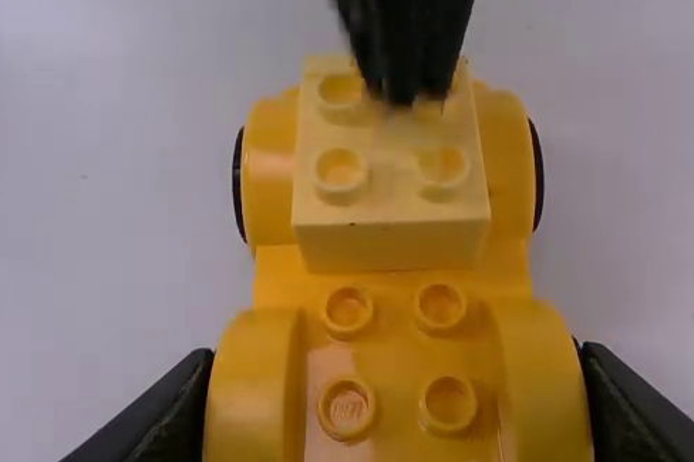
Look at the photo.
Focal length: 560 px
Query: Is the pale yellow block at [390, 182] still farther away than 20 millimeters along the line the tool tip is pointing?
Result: no
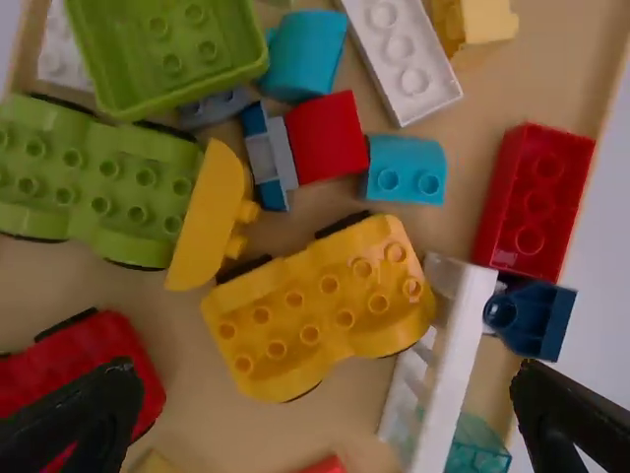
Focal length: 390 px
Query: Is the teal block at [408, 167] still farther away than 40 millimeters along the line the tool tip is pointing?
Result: yes
